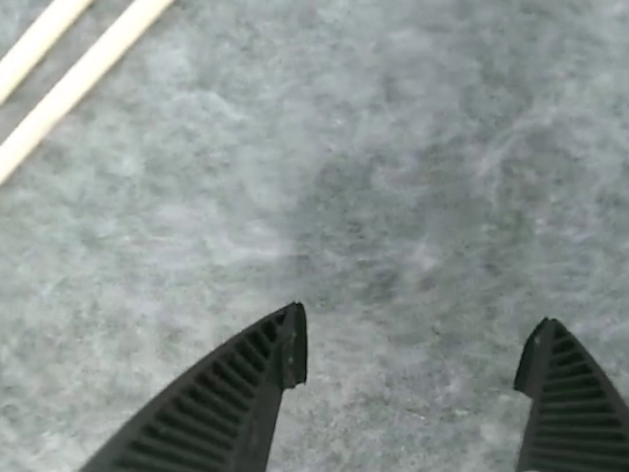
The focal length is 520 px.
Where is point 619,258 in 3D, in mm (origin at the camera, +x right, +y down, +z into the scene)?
(77, 6, 128)

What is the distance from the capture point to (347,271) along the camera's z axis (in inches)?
5.27

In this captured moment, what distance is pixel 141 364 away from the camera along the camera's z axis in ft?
0.46

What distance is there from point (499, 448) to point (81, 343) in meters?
0.11

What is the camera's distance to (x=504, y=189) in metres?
0.13

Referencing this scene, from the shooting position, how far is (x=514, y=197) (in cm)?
12.9

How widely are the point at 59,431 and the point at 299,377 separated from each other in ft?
0.24

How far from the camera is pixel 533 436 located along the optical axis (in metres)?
0.09

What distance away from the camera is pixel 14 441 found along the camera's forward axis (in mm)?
146

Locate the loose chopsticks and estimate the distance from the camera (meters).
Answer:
(79, 77), 0.135 meters

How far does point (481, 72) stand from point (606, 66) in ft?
0.10

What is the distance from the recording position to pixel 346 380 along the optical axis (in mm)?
137

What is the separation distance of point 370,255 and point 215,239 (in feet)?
0.13

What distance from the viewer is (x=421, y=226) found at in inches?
5.16

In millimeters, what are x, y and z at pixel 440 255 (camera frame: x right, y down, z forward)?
(32, 5, 132)
